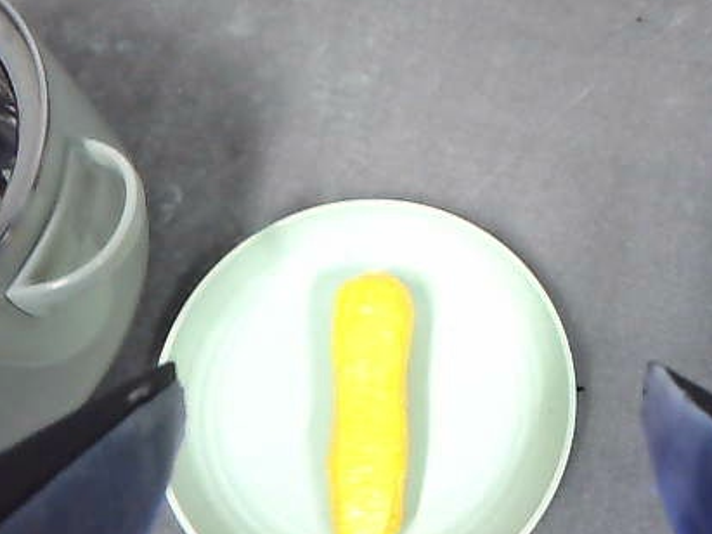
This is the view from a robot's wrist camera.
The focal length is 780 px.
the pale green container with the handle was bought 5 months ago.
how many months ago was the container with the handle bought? it was bought 5 months ago.
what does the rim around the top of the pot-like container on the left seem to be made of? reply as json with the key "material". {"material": "metal"}
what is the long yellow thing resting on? a pale green plate
distance from the corn seen at column 369, row 410 to the surface at column 331, row 323, in meters? Tell me briefly. Looks like 0.07 m.
Give me the depth of the corn seen at column 369, row 410. In meters, please. Tell me briefly. Looks like 0.35 m.
Find the depth of the plate seen at column 504, row 392. In meters, please. Tell me briefly. 0.38 m, roughly.
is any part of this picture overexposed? yes, the middle is very bright and looks washed out.
